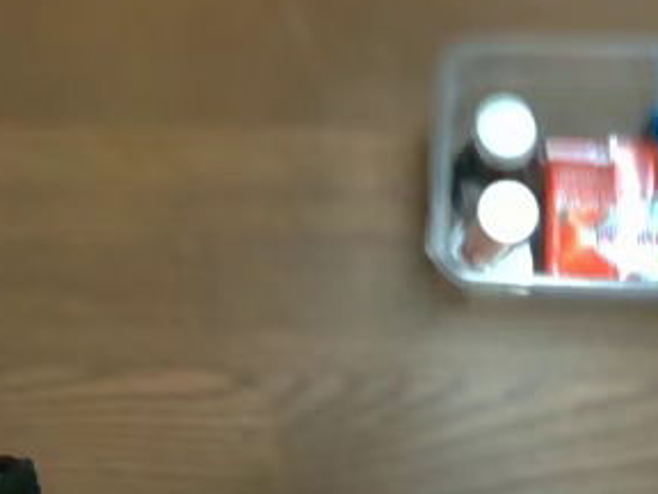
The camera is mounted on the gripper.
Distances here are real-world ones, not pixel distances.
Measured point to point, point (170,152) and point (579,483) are 0.33 m apart.
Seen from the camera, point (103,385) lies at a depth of 0.48 m.
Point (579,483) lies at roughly 0.43 m from the camera.
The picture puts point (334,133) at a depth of 0.49 m.
